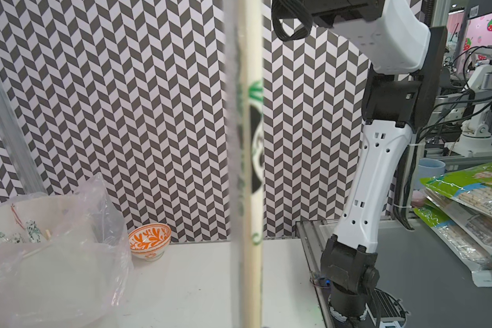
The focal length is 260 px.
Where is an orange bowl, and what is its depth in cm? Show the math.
Location: (150, 236)
Endpoints: (148, 224), (154, 260)
Apparent size = √((154 - 148)² + (260 - 224)²) = 36 px
Physical size ≈ 9.1 cm
Distance = focal length · physical size / apparent size = 260 · 9.1 / 36 = 65.7 cm
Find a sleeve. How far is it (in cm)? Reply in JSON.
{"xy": [247, 140], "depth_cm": 5.7}
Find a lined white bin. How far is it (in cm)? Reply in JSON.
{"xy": [1, 281], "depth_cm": 28.0}
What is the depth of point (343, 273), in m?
0.403
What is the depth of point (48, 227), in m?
0.433
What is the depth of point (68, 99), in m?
0.616
